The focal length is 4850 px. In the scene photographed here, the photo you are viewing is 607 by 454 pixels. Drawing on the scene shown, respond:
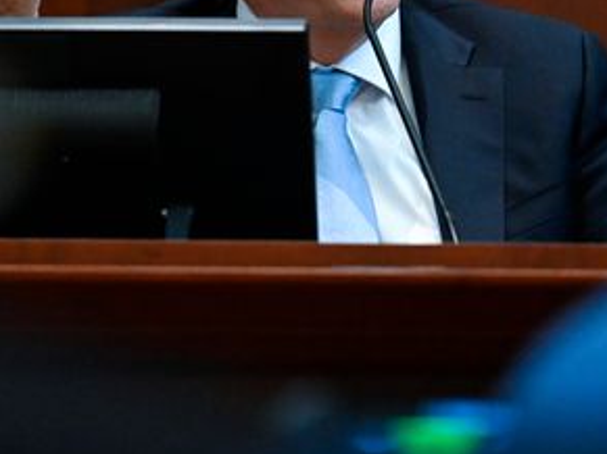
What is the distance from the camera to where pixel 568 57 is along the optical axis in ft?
23.0

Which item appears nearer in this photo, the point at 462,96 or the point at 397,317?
the point at 397,317

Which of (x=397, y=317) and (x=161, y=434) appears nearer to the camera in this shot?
(x=161, y=434)

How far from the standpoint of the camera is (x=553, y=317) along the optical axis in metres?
4.12

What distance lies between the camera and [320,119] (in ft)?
23.1

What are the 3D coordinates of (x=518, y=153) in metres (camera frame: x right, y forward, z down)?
(0.30, 6.78, -0.10)

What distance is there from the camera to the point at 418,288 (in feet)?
13.3

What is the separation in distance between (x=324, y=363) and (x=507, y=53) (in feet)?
9.79

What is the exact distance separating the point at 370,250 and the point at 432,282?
100 millimetres

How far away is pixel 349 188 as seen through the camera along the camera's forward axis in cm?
682

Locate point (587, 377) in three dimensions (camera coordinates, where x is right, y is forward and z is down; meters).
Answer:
(0.12, 2.07, 0.06)

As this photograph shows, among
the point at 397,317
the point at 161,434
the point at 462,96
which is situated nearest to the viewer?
the point at 161,434

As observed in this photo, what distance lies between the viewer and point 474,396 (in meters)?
4.11

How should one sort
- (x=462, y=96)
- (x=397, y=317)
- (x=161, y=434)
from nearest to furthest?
(x=161, y=434)
(x=397, y=317)
(x=462, y=96)

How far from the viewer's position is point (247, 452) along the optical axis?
1.33m

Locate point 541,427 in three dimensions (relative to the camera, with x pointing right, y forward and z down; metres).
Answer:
(0.10, 1.98, 0.08)

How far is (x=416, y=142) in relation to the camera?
5766mm

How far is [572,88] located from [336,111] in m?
0.35

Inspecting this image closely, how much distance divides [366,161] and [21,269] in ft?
9.19

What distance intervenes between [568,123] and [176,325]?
2772 millimetres

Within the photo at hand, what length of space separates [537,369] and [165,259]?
70.0 inches

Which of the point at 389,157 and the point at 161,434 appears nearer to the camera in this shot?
the point at 161,434

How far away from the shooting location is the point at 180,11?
24.1 feet
